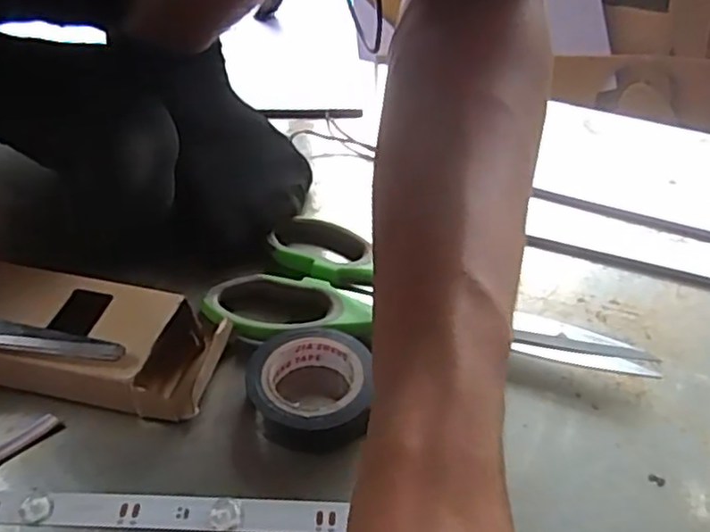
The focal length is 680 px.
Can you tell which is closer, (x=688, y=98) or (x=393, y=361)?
(x=393, y=361)

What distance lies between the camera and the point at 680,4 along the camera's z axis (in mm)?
1020

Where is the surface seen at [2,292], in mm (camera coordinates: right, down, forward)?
(-172, 13, 330)

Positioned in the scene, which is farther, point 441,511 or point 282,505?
point 282,505

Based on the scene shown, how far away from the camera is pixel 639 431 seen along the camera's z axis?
314 mm

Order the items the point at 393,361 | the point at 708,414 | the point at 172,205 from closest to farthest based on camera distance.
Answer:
the point at 393,361 < the point at 708,414 < the point at 172,205

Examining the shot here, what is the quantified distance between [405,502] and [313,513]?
5.61 inches

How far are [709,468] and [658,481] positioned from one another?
0.085 feet

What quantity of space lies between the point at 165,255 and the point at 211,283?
0.100 ft

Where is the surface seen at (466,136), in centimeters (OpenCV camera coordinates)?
(4.1, -4.7, 24.6)

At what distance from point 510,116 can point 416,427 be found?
14.1 centimetres

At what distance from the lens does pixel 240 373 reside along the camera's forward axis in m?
0.348

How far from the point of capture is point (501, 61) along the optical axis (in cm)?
26.6

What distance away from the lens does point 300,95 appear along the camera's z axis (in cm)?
86.7

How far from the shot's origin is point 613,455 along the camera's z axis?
31.0cm

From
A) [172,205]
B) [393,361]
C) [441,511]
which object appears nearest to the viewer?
[441,511]

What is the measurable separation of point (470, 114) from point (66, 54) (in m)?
0.328

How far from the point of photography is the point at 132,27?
0.422 m

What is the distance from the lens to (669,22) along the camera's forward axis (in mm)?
1044

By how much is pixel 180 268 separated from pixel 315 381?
10.9cm

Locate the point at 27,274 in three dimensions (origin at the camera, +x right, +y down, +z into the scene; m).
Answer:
(-0.166, 0.004, 0.342)

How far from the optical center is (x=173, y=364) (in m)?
0.335
